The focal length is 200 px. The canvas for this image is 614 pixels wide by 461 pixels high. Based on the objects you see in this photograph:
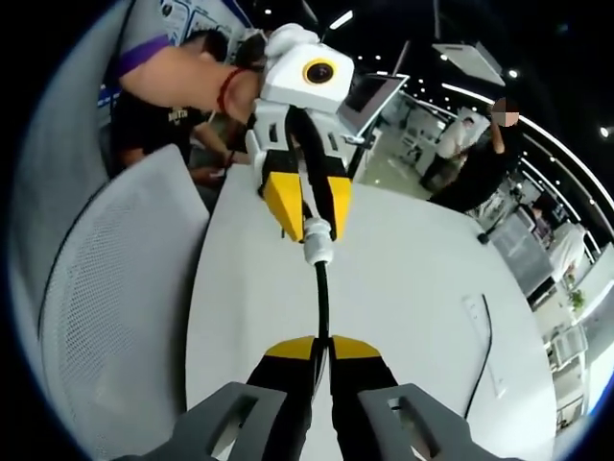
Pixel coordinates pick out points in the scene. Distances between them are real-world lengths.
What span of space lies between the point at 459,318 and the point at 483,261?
394 mm

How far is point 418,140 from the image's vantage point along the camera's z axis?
375.4cm

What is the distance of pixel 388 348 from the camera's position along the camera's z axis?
10.83 inches

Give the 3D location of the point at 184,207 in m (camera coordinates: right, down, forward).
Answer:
(-0.220, -0.052, 0.291)

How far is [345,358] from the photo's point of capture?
81 millimetres

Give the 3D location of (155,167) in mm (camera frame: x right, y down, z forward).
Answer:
(-230, -103, 215)

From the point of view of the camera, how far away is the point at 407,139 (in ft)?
13.184

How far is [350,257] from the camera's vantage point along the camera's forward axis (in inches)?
15.51

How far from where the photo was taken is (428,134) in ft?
12.654

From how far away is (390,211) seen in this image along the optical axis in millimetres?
578

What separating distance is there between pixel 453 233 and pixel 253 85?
0.757 metres

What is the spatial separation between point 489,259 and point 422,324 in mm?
602

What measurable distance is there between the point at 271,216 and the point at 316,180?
0.270 meters

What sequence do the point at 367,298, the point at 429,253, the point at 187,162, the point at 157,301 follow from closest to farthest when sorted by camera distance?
the point at 157,301 → the point at 367,298 → the point at 429,253 → the point at 187,162

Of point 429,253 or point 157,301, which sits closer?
point 157,301

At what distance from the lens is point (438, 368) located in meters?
0.259

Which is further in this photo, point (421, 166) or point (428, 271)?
point (421, 166)

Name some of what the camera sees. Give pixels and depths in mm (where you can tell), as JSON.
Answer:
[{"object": "cable", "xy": [323, 293]}, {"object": "white mesh chair", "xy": [116, 289]}, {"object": "gland", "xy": [317, 246], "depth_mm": 124}]
